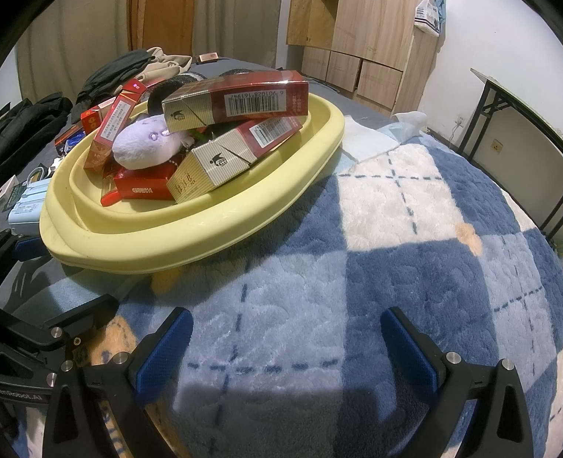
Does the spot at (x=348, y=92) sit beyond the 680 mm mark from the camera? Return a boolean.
true
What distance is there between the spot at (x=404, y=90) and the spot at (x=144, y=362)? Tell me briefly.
Just about 1972 mm.
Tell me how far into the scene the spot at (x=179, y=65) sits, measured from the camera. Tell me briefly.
Approximately 447 mm.
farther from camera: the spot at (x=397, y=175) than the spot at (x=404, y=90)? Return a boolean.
false
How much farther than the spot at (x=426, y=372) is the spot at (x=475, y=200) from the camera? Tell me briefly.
Roughly 110 mm.
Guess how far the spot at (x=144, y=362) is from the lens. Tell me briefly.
62 mm from the camera.
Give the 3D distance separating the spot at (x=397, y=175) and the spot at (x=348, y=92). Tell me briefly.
The distance is about 1936 mm.
